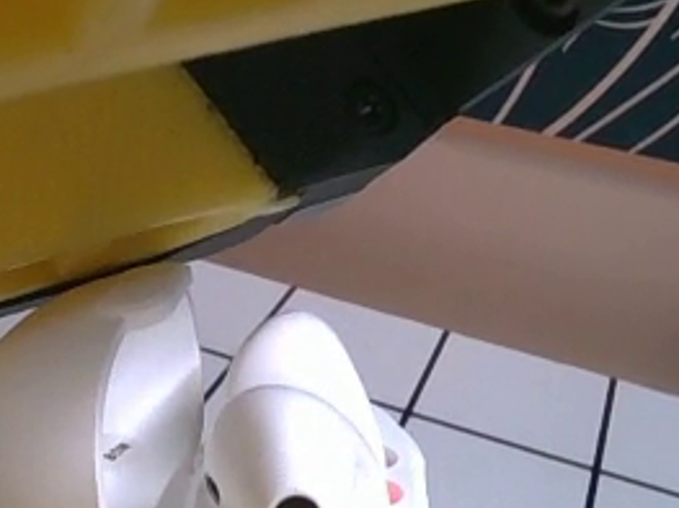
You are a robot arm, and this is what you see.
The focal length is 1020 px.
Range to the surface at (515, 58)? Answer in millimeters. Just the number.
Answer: 95
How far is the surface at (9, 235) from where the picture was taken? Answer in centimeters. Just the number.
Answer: 7.9
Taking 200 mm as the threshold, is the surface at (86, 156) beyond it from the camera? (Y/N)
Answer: N
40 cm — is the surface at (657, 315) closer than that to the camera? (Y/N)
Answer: N
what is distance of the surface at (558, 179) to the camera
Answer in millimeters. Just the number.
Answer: 638
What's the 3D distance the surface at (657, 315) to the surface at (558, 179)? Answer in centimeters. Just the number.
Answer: 10.9
